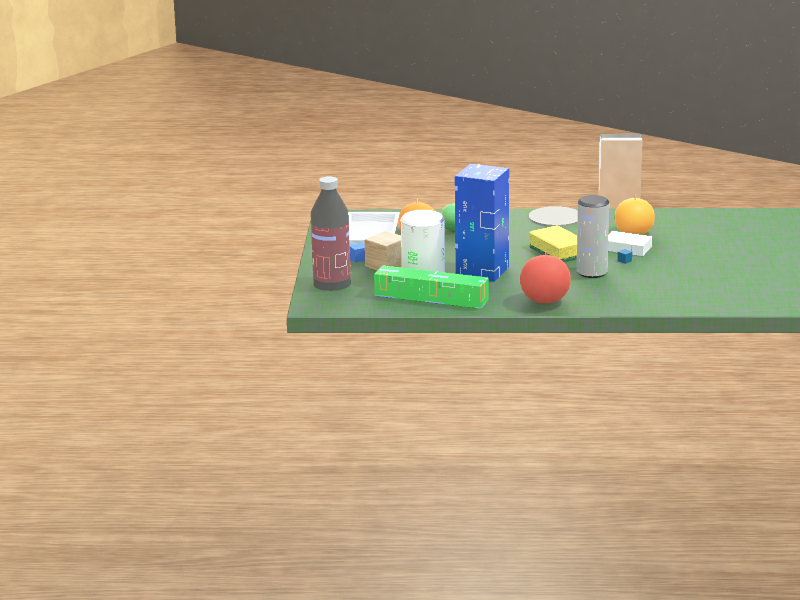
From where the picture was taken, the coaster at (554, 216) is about 351 cm away.
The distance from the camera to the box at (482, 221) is 320 cm.
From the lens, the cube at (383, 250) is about 326 cm away.
